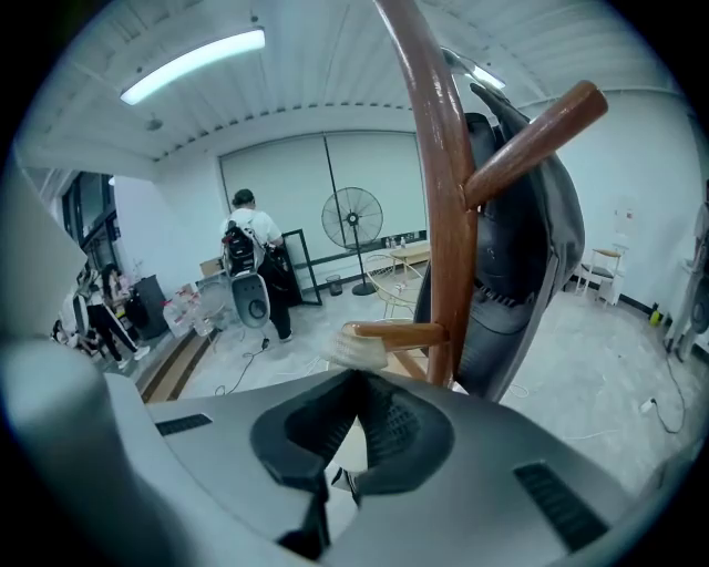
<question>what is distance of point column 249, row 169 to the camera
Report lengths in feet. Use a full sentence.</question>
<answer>From the viewpoint of this photo, point column 249, row 169 is 8.2 ft away.</answer>
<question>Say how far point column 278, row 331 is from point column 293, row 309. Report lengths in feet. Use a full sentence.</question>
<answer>A string stretched from point column 278, row 331 to point column 293, row 309 would measure 2.8 ft.</answer>
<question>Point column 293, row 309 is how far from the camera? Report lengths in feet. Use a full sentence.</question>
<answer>The camera depth at point column 293, row 309 is 9.1 ft.</answer>
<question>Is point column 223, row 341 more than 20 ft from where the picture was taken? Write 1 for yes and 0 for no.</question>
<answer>0</answer>
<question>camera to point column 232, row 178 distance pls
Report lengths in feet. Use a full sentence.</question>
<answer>From the look of it, point column 232, row 178 is 8.0 ft from the camera.</answer>
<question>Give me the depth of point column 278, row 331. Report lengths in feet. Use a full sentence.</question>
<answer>Relative to the camera, point column 278, row 331 sits at a depth of 6.5 ft.</answer>
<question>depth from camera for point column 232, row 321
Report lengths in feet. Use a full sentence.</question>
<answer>The distance from the camera to point column 232, row 321 is 8.0 ft.</answer>
